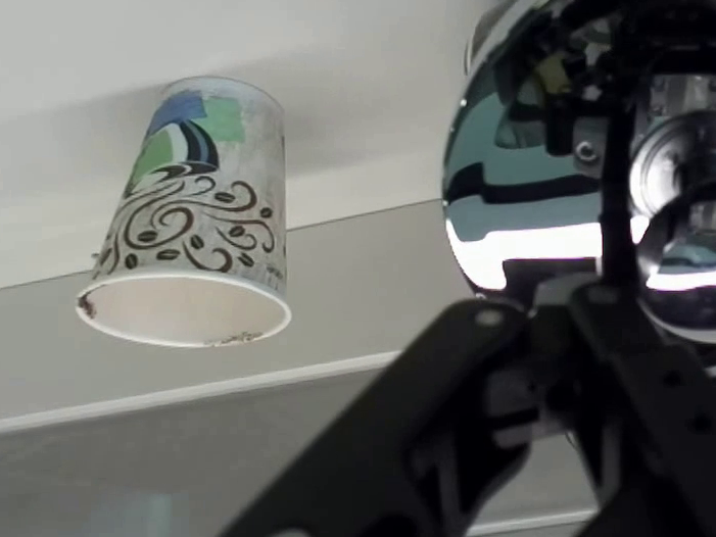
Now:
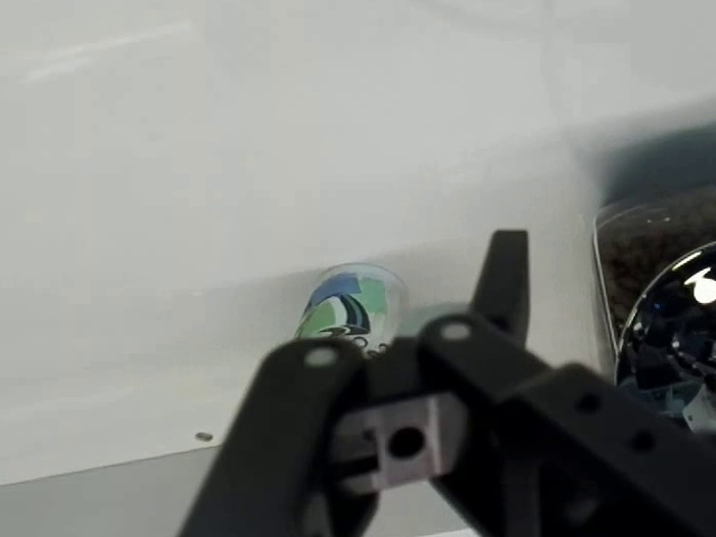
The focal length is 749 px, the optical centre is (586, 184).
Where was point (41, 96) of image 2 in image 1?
out of view
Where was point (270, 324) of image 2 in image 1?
[122, 148]
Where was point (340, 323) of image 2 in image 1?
[179, 159]
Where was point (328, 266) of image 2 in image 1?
[168, 82]
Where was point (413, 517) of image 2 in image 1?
[333, 340]
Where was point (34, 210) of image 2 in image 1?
out of view
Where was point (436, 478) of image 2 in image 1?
on the gripper
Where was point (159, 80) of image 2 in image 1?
out of view
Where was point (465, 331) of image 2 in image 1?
on the gripper
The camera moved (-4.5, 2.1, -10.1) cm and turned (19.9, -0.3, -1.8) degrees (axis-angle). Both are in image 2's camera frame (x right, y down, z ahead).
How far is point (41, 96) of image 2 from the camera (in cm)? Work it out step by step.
Same point in image 1: out of view, so can't triangulate
Depth by eye ≈ 37.8 cm
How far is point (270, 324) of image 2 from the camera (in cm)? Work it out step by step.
Same point in image 1: (122, 148)
Lens distortion: small
Without the rotation = (122, 148) rotated by (-19.9, 0.3, 1.8) degrees = (105, 399)
Disparity in x = 105 − 270 = -165 px
Pixels from centre = 105 − 586 = -481 px
Depth = (focal length × move right − pixels from centre × move ahead) / disparity = (749 × (-4.5) − (-481) × (-10.1)) / (-165) = (-3370.5 − 4858.1) / (-165) = -8228.6 / (-165) = 49.9 cm
